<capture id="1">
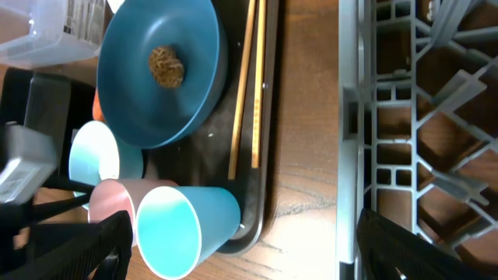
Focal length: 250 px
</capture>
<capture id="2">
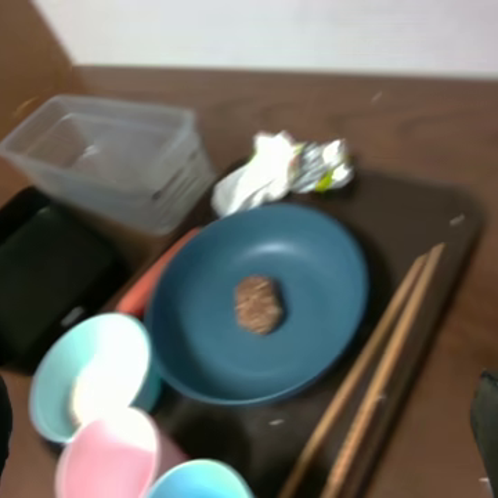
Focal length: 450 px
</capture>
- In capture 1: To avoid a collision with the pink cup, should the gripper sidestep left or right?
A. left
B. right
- B.
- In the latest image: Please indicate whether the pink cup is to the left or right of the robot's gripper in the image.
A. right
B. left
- B.
